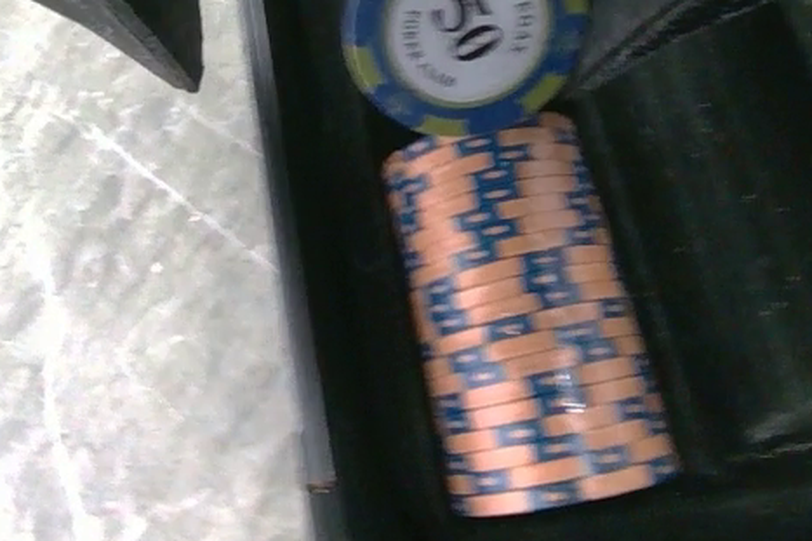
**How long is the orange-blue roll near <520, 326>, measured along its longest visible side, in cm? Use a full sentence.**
The physical length of the orange-blue roll near <520, 326> comes to roughly 6.3 cm.

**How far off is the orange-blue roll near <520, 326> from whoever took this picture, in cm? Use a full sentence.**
The camera sees the orange-blue roll near <520, 326> at a depth of 12.8 cm.

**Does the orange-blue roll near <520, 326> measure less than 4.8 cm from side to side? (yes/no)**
yes

